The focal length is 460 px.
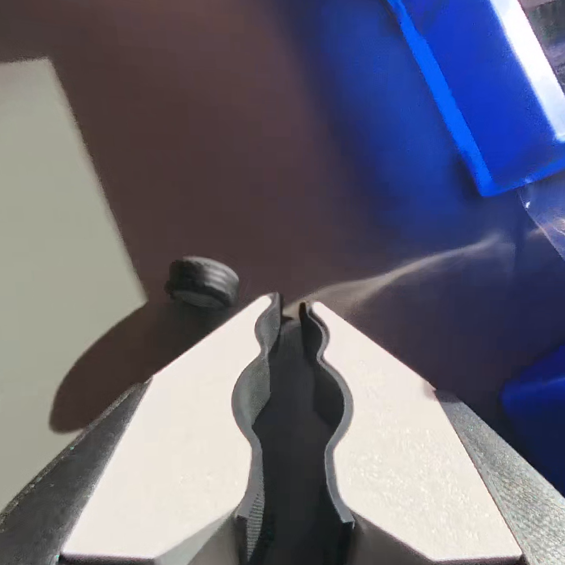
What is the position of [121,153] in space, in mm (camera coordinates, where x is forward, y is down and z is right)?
(159, -40, -52)

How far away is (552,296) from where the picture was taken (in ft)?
0.624

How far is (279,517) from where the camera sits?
5.21 inches

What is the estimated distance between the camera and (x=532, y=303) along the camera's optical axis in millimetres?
186

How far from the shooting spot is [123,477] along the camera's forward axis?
0.072 meters

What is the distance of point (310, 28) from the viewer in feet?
0.652

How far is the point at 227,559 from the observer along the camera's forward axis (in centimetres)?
6.6

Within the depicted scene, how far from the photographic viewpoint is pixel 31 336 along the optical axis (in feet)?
0.434

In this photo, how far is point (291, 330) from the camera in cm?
15.4

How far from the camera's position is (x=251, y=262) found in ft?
0.520
